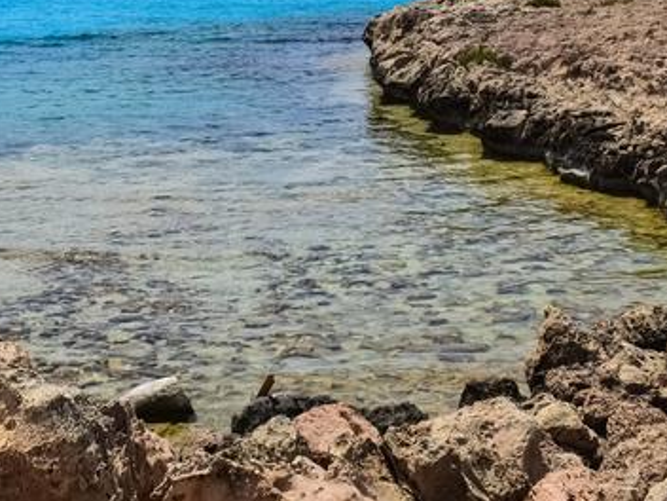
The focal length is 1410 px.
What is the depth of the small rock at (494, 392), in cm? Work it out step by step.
Opposite edges: (458, 399), (523, 394)
True size ≈ 38.4 cm
Size in pixels = sqrt((523 - 458)^2 + (399 - 394)^2) = 65 px
Distance from the camera = focal length * true size / size in pixels = 1410 * 38.4 / 65 = 833.0 cm
